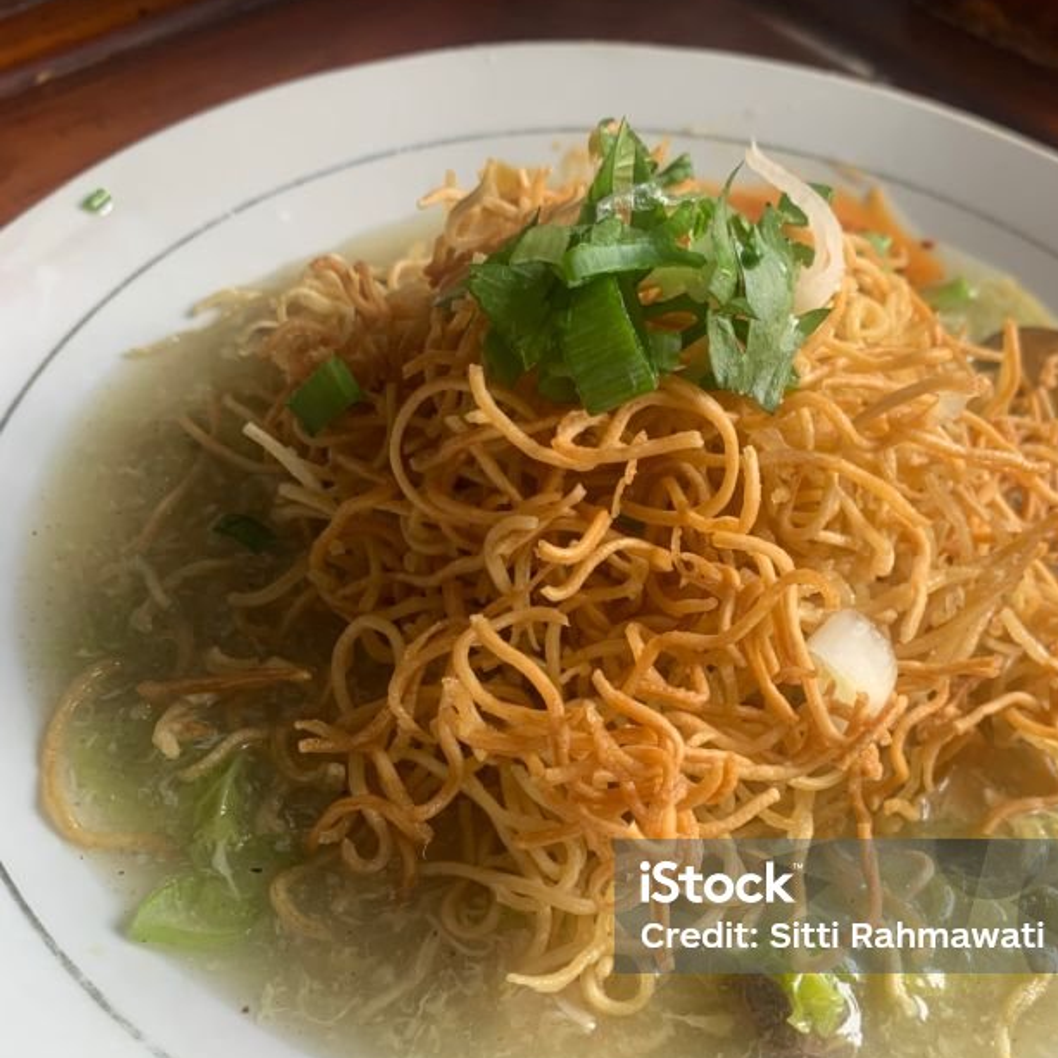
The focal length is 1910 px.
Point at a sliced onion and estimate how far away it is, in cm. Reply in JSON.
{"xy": [820, 233], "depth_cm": 30.9}
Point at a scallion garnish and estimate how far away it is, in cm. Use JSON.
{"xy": [649, 289], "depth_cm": 29.8}
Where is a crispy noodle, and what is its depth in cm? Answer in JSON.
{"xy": [670, 599], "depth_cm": 29.8}
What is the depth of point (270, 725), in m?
0.301
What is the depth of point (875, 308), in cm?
33.2
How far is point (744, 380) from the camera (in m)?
0.293
